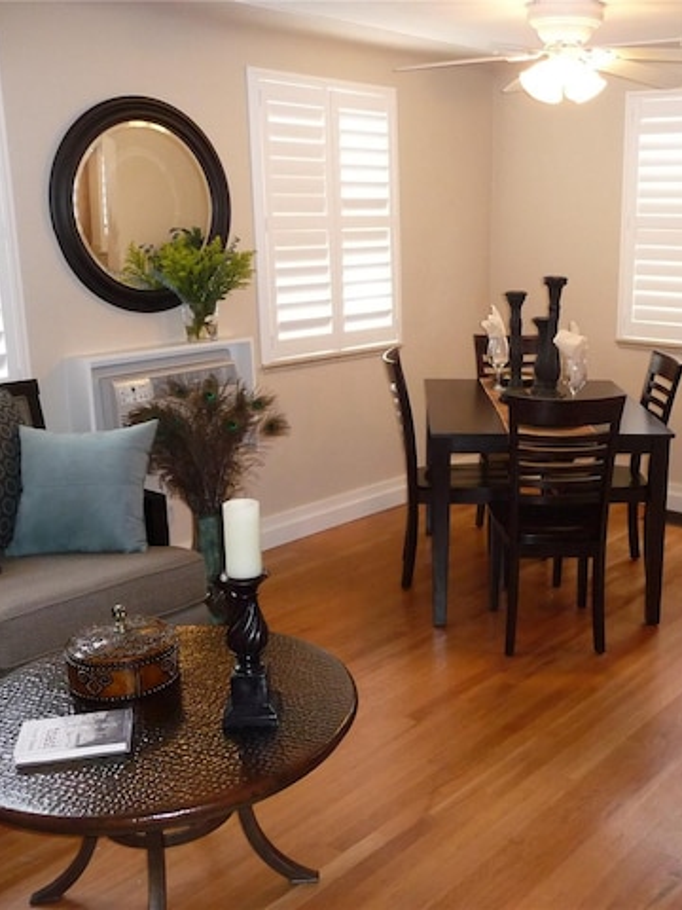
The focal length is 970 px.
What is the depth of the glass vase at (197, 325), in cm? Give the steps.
Endpoints: (190, 306), (190, 341)
Real size ≈ 14.8 cm
Apparent size = 341 − 306 = 35 px
Depth = focal length × real size ÷ apparent size = 970 × 14.8 ÷ 35 = 410.2 cm
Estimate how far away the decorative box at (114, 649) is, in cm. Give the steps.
Endpoints: (64, 654), (178, 654)
Real size ≈ 25.5 cm
Apparent size = 178 − 64 = 114 px
Depth = focal length × real size ÷ apparent size = 970 × 25.5 ÷ 114 = 217.0 cm
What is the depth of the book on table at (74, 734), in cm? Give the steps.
Endpoints: (14, 746), (133, 730)
Real size ≈ 24.5 cm
Apparent size = √((133 − 14)² + (746 − 730)²) = 120 px
Depth = focal length × real size ÷ apparent size = 970 × 24.5 ÷ 120 = 198.0 cm
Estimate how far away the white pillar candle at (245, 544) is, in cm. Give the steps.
Endpoints: (240, 497), (244, 580)
Real size ≈ 16.1 cm
Apparent size = √((244 − 240)² + (580 − 497)²) = 83 px
Depth = focal length × real size ÷ apparent size = 970 × 16.1 ÷ 83 = 188.2 cm
